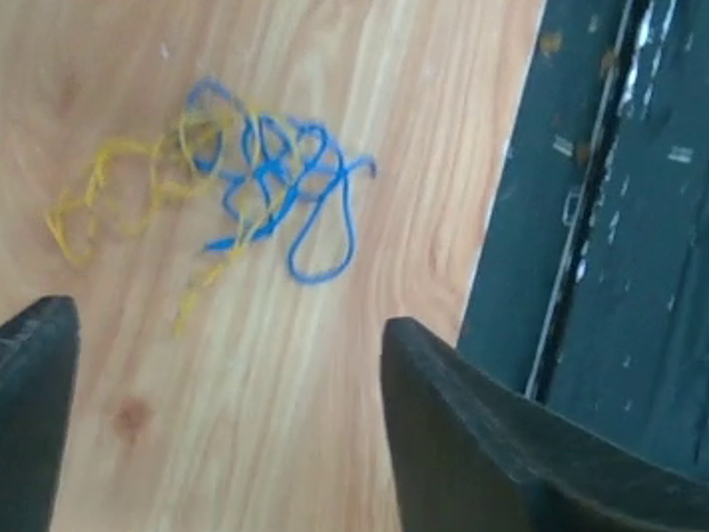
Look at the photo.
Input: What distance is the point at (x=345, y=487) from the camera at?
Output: 34.3 centimeters.
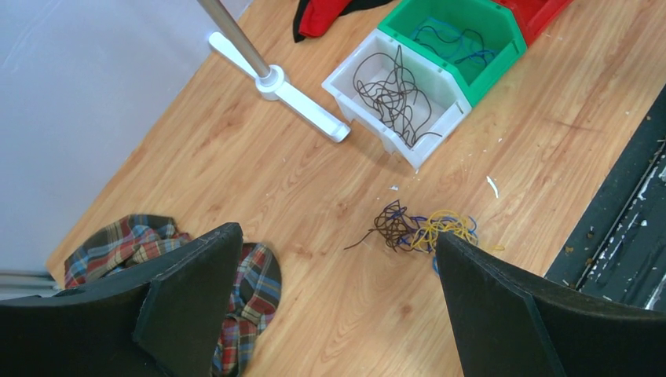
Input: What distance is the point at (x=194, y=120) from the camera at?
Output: 64.6 centimeters.
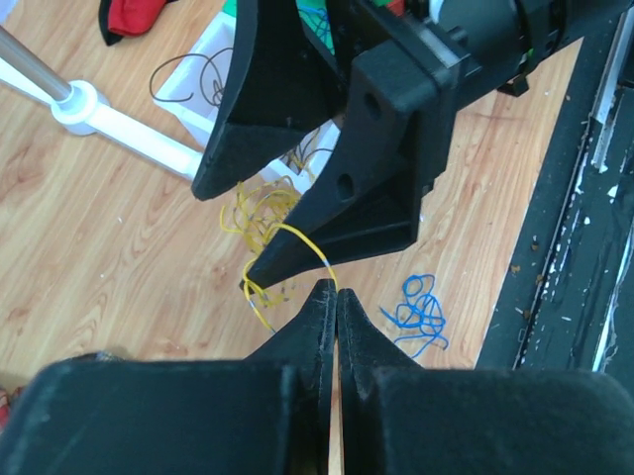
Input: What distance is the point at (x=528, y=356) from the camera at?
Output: 39.8 centimeters.
